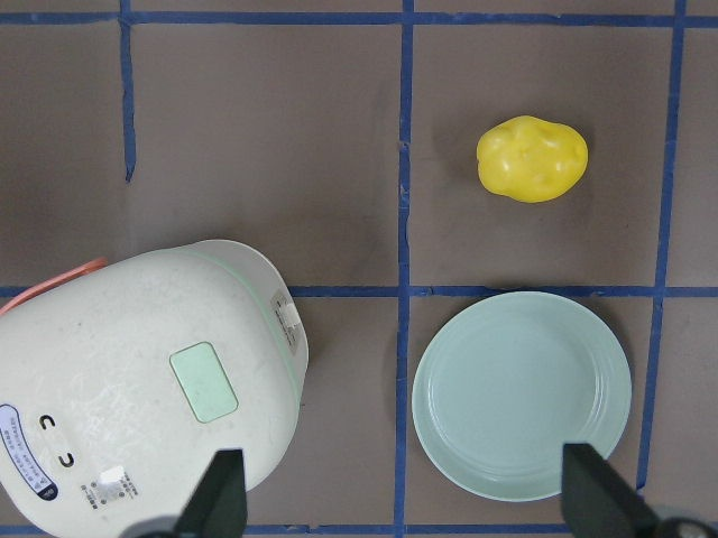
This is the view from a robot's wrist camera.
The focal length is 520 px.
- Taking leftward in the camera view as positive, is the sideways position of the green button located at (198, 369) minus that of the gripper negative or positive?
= positive
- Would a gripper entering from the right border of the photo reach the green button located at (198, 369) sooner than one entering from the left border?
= no
